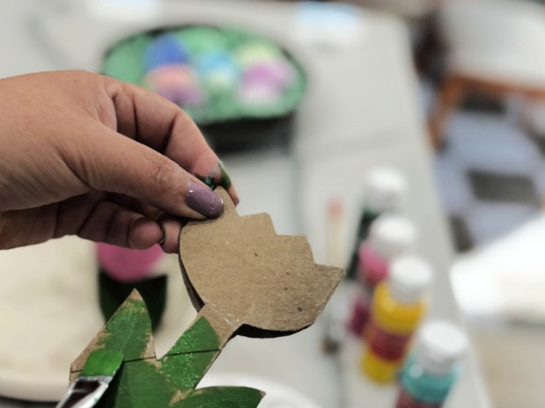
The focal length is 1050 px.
I'd like to know the width of the yellow paint bottle at (395, 316). Give it in mm. Roughly is fine. Answer in a sentence.
=> The estimated width of the yellow paint bottle at (395, 316) is 32 mm.
Which is the more distant of the yellow paint bottle at (395, 316) and the cardboard tulip cutout at (224, 307)? Answer in a sentence.
=> Of the yellow paint bottle at (395, 316) and the cardboard tulip cutout at (224, 307), the one farther from the camera is the yellow paint bottle.
